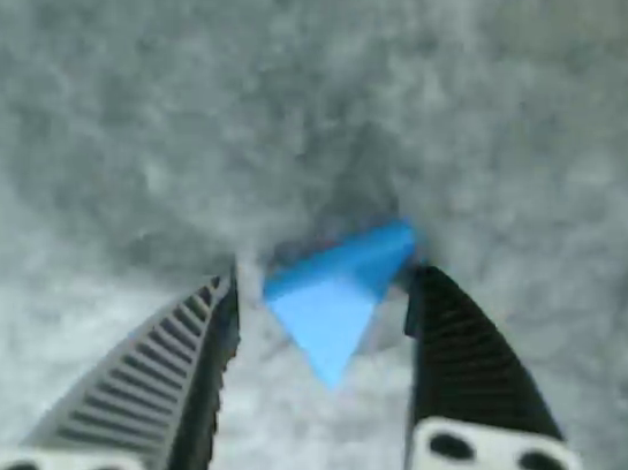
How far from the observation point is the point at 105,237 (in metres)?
0.11

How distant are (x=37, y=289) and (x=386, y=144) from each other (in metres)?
0.09

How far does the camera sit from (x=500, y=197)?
0.12m

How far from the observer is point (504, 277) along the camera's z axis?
0.13 meters

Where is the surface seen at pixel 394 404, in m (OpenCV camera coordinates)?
(0.023, 0.049, 0.154)

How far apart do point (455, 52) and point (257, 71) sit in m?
0.04

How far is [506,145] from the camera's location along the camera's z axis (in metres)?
0.12

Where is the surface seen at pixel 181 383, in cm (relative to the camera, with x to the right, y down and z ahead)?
(-2.3, 2.5, 8.9)

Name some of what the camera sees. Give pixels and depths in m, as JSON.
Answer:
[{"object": "light blue triangle", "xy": [333, 304], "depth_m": 0.120}]

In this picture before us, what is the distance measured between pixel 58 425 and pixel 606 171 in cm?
12.1

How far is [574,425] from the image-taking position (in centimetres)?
16.8

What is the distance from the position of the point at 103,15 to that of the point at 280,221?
0.06 metres

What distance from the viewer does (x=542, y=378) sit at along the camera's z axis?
0.507 feet

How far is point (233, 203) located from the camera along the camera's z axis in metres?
0.11

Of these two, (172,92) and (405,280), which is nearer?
(172,92)

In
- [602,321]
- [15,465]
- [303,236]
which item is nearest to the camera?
[15,465]

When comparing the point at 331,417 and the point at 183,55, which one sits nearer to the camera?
the point at 183,55

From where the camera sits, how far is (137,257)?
11.7 centimetres
